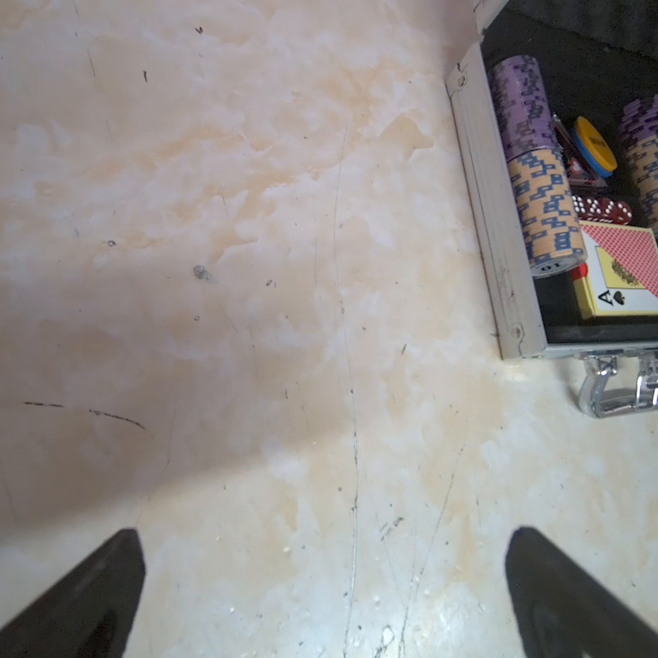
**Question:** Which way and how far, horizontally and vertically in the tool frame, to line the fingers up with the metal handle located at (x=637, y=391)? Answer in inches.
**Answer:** It's 8.7 inches to the right and 2.5 inches down.

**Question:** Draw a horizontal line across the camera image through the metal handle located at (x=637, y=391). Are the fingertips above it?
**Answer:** No.

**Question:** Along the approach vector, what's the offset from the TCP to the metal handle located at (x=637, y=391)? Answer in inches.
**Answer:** Looks like 6.1 inches.

